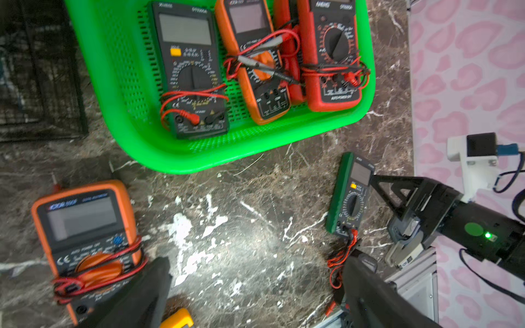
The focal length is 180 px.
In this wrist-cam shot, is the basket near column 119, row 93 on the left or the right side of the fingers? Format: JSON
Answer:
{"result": "left"}
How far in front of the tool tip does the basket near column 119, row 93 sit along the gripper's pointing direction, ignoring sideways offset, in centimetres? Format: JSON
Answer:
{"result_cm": 12.2}
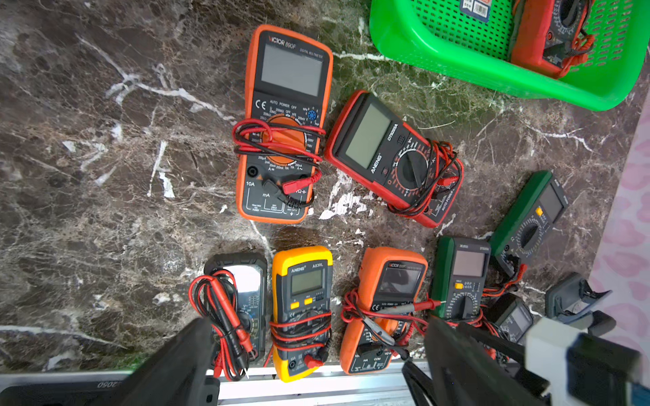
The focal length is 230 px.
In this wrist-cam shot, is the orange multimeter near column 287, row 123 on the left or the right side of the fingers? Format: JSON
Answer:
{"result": "left"}
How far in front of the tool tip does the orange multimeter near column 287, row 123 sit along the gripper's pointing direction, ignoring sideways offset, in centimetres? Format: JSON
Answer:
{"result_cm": 16.6}
